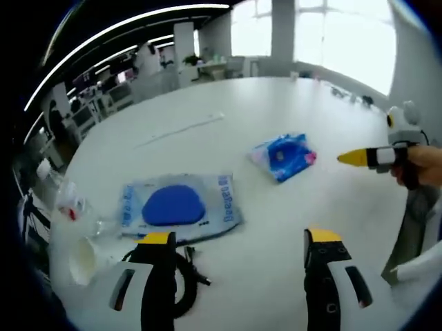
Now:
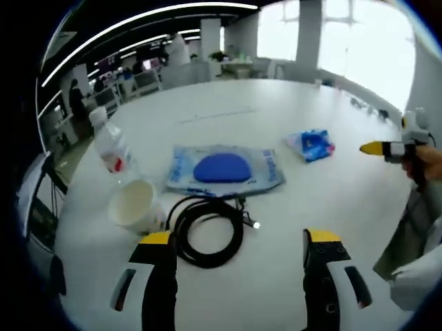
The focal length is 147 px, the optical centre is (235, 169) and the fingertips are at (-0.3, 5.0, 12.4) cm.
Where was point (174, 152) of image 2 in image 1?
[123, 191]
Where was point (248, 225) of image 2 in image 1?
[200, 281]
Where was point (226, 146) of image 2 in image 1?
[177, 175]
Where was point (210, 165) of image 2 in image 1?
[160, 203]
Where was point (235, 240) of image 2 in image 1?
[188, 297]
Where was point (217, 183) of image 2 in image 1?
[167, 226]
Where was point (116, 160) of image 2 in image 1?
[69, 211]
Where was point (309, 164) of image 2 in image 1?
[282, 184]
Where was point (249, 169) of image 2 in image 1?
[201, 206]
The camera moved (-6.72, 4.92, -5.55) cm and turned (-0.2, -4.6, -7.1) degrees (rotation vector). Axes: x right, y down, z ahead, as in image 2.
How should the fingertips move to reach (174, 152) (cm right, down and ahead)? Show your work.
Match in image 1: (123, 191)
Lens distortion: too large to triangulate
Depth ≈ 28.2 cm
Right of the camera ≈ -12.6 cm
Down from the camera ≈ -3.5 cm
Offset = (right, down, depth) - fingertips = (-12.6, -3.5, 28.2) - (-0.3, 5.0, 12.4) = (-12.3, -8.5, 15.8) cm
If I closed now, would that point be between the fingertips? no
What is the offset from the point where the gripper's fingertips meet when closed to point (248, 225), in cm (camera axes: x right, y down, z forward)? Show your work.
Match in image 1: (200, 281)
Lens distortion: too large to triangulate
Depth ≈ 19.5 cm
Right of the camera ≈ 1.8 cm
Down from the camera ≈ 7.7 cm
Offset = (right, down, depth) - fingertips = (1.8, 7.7, 19.5) - (-0.3, 5.0, 12.4) = (2.1, 2.7, 7.1) cm
If I closed now, would that point be between the fingertips? no
